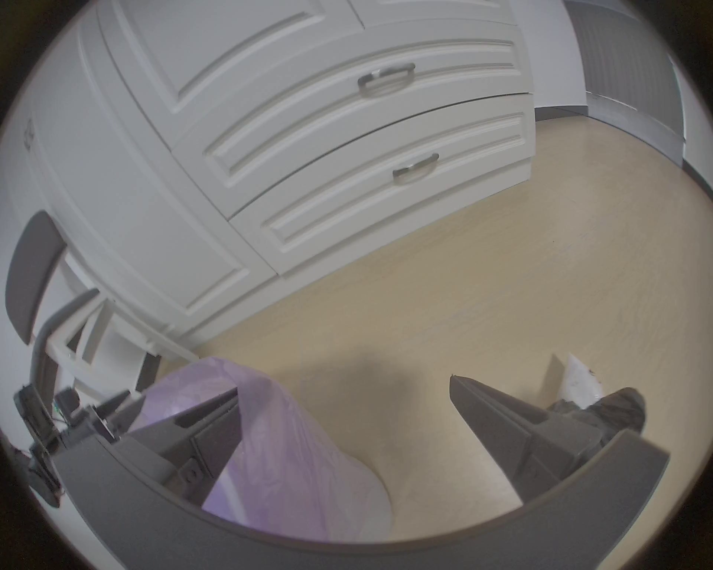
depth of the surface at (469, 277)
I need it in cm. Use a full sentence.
In this image, the depth of the surface at (469, 277) is roughly 34.0 cm.
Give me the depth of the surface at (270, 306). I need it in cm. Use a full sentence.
From where the picture was taken, the surface at (270, 306) is about 54.8 cm away.
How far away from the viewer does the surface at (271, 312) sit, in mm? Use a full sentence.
The distance from the camera to the surface at (271, 312) is 529 mm.
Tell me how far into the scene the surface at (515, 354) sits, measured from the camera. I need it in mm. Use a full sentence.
The camera is separated from the surface at (515, 354) by 227 mm.
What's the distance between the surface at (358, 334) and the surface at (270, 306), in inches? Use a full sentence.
From the surface at (358, 334) to the surface at (270, 306) it is 12.6 in.
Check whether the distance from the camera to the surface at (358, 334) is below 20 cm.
No
